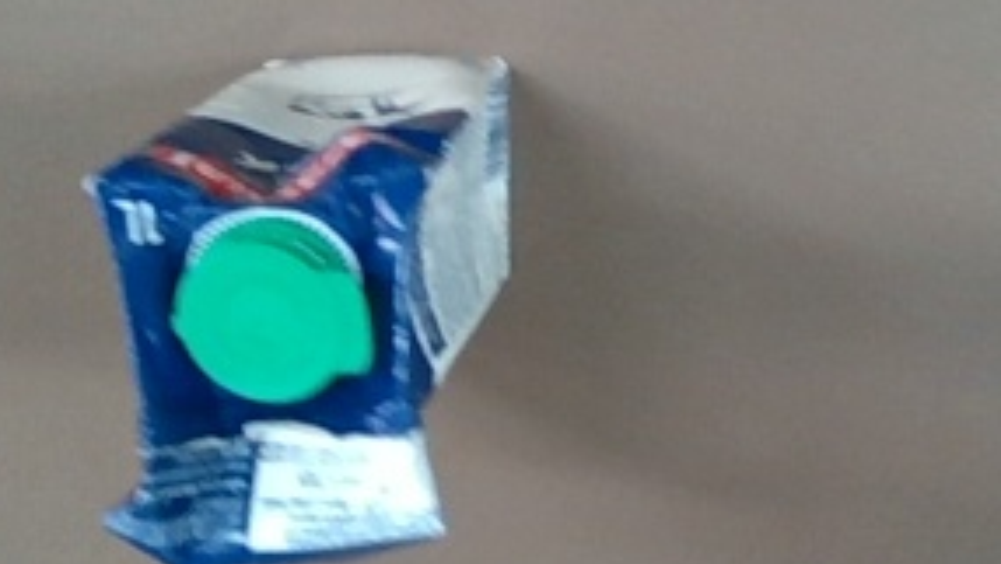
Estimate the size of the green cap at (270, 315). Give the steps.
Actual size ~ 3.4 cm
Edge pixels: (248, 216), (289, 401)
Size in pixels = sqrt((289 - 248)**2 + (401 - 216)**2) = 189 px
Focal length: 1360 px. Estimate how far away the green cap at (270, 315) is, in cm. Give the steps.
Distance from the camera = focal length * actual size / size in pixels = 1360 * 3.4 / 189 = 24.5 cm
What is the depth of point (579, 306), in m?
0.440
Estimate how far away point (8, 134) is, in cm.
42.9
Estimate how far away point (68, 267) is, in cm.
44.0
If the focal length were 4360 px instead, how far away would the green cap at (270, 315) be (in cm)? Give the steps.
Distance from the camera = focal length * actual size / size in pixels = 4360 * 3.4 / 189 = 78.4 cm
